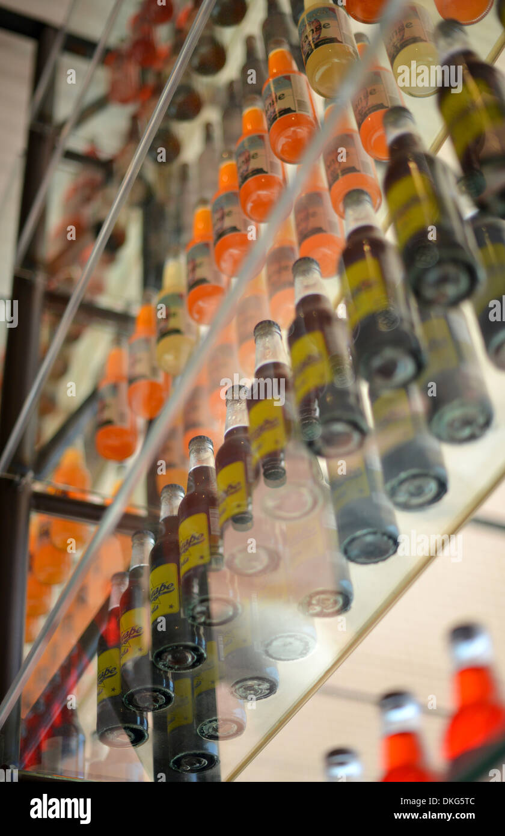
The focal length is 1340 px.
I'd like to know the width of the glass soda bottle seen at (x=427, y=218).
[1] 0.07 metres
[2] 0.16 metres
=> 1
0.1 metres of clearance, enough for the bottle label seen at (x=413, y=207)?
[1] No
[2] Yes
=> 2
